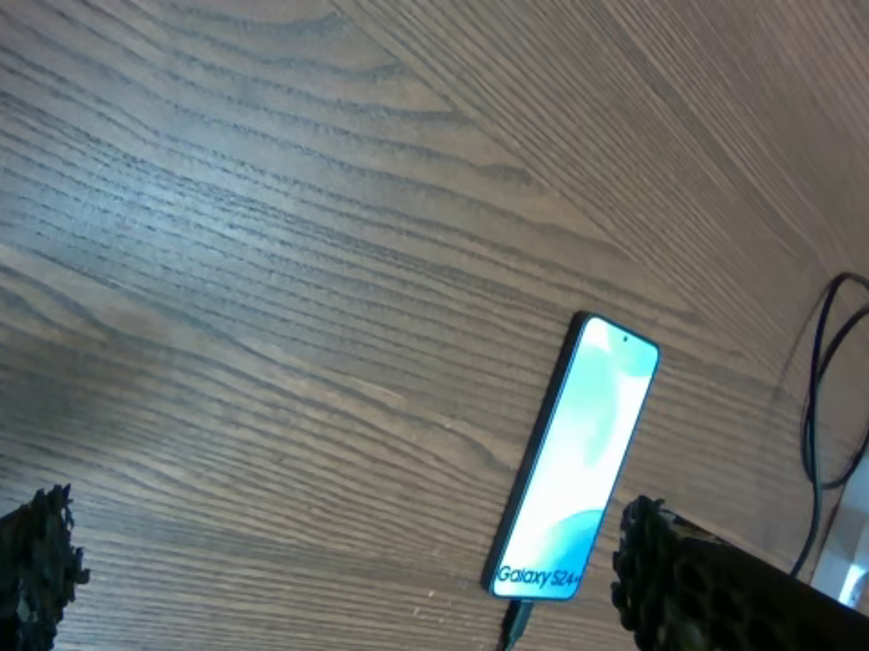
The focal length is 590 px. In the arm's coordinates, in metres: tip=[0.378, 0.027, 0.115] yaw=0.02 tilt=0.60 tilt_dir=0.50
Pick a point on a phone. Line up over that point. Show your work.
Phone: pixel (607, 367)
Spot straight below the gripper: (157, 364)
Offset right in the image ≈ 0.232 m
Offset up in the image ≈ -0.028 m
Image right, in the arm's axes = (cos(yaw), sin(yaw)) = (cos(0.02), sin(0.02)) = (1.000, 0.020)
Image up, in the arm's axes = (-sin(yaw), cos(yaw)) = (-0.020, 1.000)
Move = offset right × image right + offset up × image up = 0.232 × (1.000, 0.020) + (-0.028) × (-0.020, 1.000) = (0.233, -0.023) m
New position = tip + move = (0.378, 0.027) + (0.233, -0.023) = (0.611, 0.004) m
Distance to move = √(0.233² + (-0.023)²) = 0.234 m
Already lined up (within 0.02 m)? 0.234 ≥ 0.02, so no
